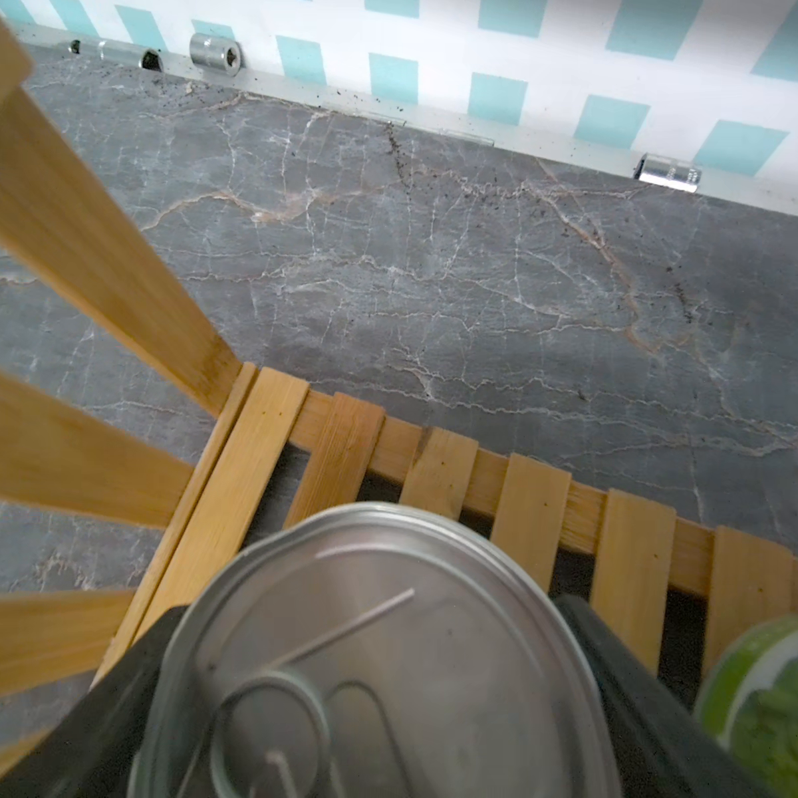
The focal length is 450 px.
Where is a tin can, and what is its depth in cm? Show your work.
Location: (374, 663)
Edges: (165, 650), (578, 650)
Apparent size = 578 - 165 = 413 px
Actual size ≈ 6.9 cm
Distance from the camera = focal length * actual size / apparent size = 450 * 6.9 / 413 = 7.5 cm
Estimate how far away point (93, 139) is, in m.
0.249
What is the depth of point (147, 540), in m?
0.169
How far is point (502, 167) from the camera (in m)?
0.217
